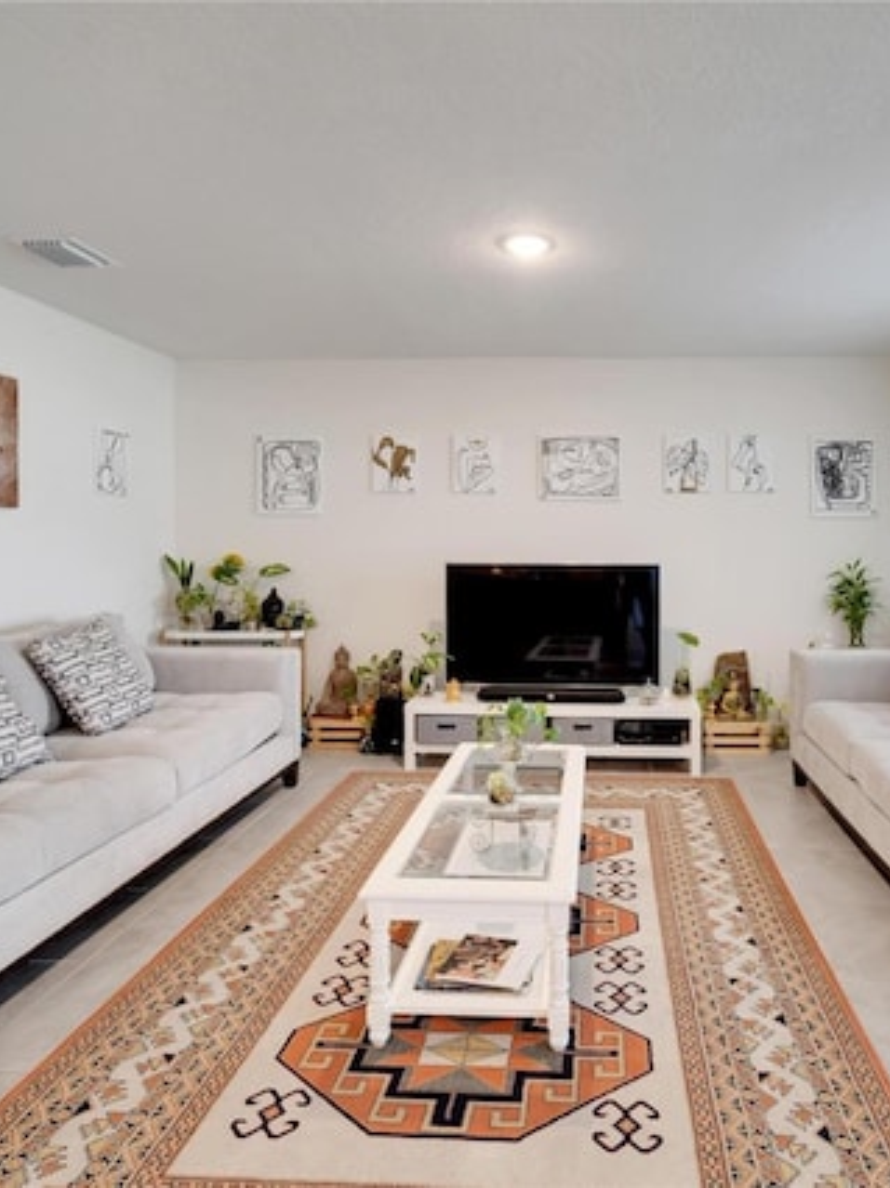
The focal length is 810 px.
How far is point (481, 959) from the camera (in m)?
2.232
